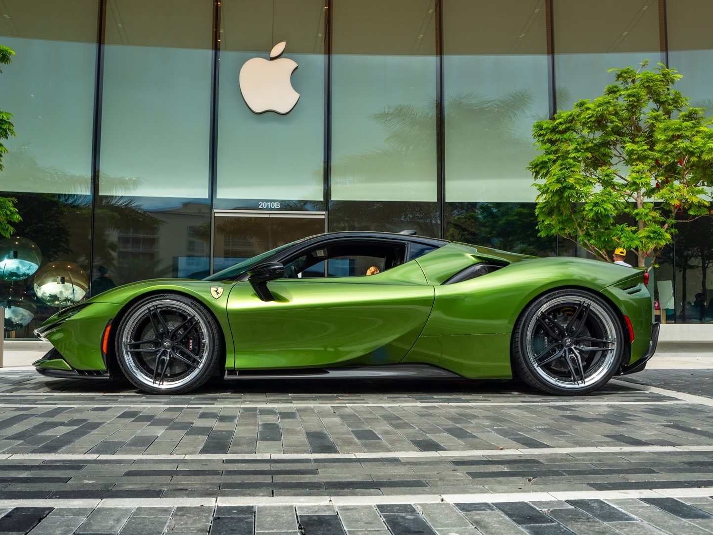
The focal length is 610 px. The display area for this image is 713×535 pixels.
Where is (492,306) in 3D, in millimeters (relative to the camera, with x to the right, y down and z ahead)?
(1042, 302, 4766)

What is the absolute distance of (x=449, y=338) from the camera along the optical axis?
471cm

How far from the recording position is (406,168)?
13.1 m

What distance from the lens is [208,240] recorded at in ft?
39.4

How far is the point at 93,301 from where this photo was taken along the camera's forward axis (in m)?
4.66

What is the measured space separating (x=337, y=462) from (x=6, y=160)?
470 inches

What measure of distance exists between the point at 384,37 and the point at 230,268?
1038 centimetres

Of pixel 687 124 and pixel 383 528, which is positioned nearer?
pixel 383 528

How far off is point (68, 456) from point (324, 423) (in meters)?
1.45

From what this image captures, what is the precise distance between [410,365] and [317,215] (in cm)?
814

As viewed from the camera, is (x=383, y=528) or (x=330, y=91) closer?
(x=383, y=528)

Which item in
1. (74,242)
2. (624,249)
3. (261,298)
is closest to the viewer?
(261,298)

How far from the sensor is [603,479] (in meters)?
2.45

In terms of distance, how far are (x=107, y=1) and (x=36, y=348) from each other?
299 inches

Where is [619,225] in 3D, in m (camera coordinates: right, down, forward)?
(4.38, -0.70, 10.51)

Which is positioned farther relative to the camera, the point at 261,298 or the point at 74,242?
the point at 74,242

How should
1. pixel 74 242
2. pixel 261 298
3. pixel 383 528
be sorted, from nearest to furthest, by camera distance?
pixel 383 528
pixel 261 298
pixel 74 242

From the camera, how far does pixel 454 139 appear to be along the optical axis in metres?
13.4

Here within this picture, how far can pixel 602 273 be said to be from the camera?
4952mm

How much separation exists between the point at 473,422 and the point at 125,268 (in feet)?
31.8

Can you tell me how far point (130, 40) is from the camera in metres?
12.9

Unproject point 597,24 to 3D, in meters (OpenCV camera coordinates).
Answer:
(5.44, -5.50, 14.20)

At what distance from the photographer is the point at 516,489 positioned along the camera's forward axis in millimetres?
2297
